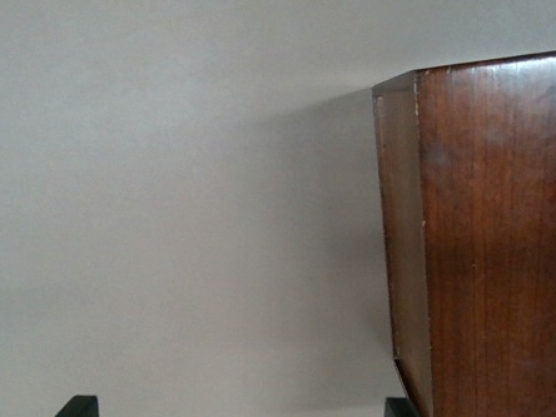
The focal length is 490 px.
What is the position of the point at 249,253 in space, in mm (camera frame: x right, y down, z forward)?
(-35, 57, 606)

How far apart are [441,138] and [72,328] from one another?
52.6 centimetres

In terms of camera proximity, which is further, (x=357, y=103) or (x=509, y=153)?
(x=357, y=103)

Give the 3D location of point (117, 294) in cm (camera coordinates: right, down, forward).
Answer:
(-21.0, 11.3, 62.4)

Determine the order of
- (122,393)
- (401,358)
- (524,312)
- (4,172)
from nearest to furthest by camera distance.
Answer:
1. (524,312)
2. (401,358)
3. (4,172)
4. (122,393)

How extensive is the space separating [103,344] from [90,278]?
0.094 metres

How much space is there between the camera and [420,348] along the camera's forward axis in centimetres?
43.5

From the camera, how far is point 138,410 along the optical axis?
653 millimetres

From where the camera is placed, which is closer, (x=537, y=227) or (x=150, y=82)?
(x=537, y=227)

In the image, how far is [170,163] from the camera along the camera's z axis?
1.937 feet

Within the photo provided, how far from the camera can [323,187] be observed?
587 millimetres

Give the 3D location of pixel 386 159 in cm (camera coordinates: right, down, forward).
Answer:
(11.9, -5.3, 54.0)

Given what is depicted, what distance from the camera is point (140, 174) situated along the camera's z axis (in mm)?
595

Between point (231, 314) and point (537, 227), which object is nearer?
point (537, 227)

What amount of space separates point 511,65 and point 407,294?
0.741 feet

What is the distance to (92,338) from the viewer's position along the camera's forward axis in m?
0.637

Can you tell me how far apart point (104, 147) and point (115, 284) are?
17.6cm

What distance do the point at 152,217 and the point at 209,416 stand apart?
286mm

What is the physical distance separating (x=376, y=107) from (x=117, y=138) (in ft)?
1.010

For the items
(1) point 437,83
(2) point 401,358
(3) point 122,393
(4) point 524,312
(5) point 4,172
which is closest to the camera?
(1) point 437,83

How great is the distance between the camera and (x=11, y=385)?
25.78 inches

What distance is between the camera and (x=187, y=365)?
0.637m

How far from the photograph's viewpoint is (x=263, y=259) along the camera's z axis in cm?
60.6
